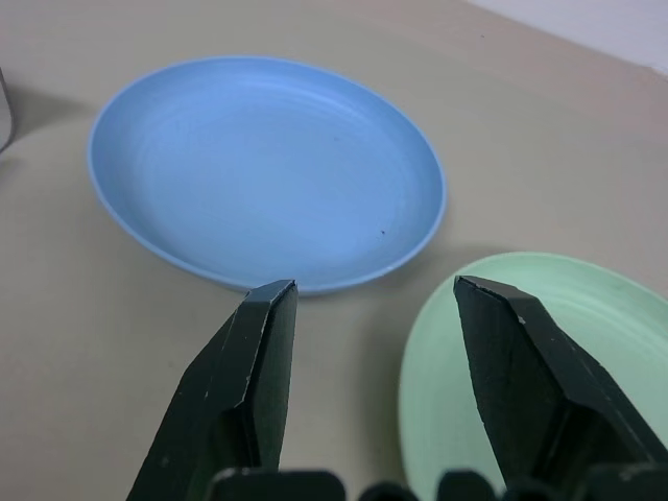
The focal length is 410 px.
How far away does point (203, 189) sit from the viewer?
229 mm

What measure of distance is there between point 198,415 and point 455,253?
8.04 inches

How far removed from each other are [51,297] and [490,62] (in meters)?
0.432

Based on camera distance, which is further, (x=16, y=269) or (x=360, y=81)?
(x=360, y=81)

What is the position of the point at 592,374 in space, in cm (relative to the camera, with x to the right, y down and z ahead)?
(4.2, 2.0, 6.5)

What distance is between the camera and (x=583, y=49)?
519 mm

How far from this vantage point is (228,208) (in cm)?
22.5

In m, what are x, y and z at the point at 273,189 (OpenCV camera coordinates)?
(-0.032, -0.036, 0.242)

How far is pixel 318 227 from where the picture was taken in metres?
0.231

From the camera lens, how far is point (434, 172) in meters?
0.247

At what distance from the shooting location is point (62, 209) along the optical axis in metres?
0.199

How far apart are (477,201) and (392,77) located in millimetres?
145

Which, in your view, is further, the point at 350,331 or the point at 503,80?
the point at 503,80

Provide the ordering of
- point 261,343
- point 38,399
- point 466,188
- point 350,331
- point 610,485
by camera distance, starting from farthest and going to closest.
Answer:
point 466,188
point 350,331
point 38,399
point 261,343
point 610,485

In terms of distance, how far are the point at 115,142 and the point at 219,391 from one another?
196 mm

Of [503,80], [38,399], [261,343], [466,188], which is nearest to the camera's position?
[261,343]

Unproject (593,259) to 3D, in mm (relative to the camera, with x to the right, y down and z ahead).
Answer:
(175, 6, 269)

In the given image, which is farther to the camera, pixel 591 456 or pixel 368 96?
pixel 368 96

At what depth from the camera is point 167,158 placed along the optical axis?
233 mm

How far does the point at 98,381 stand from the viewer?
156 millimetres

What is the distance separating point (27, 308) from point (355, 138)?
21.0cm

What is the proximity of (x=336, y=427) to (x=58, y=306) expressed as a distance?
124mm

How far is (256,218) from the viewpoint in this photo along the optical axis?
225mm
